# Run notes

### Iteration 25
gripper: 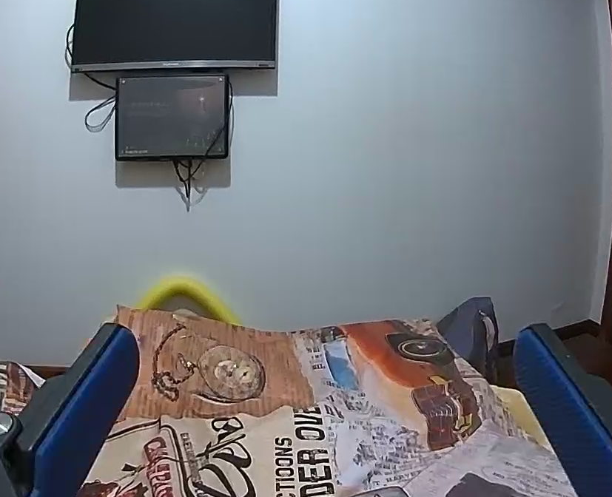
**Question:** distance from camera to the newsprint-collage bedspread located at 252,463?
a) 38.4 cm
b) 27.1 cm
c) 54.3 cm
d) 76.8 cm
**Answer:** c)

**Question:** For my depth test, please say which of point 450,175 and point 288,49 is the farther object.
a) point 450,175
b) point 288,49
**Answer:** a)

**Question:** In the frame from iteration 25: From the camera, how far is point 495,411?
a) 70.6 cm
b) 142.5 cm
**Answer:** a)


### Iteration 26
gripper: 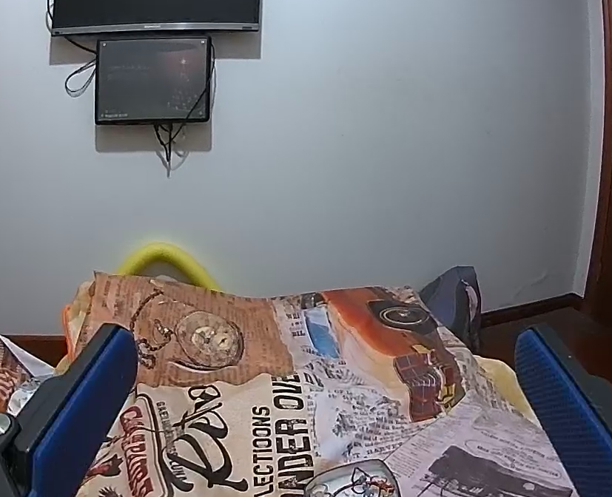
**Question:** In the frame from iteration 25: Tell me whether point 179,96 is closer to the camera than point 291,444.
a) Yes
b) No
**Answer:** b)

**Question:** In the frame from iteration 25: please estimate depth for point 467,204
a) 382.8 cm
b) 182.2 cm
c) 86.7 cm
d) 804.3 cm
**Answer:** b)

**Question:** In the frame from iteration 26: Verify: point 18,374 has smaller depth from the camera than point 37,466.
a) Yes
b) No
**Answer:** b)

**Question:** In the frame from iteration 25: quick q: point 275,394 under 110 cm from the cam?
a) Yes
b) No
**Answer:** a)

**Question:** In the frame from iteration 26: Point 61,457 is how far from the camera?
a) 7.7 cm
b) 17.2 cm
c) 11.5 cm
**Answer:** a)

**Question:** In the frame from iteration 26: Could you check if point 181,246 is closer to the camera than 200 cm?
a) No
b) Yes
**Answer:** b)

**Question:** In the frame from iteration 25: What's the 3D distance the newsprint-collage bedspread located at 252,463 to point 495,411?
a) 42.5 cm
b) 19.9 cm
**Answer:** a)

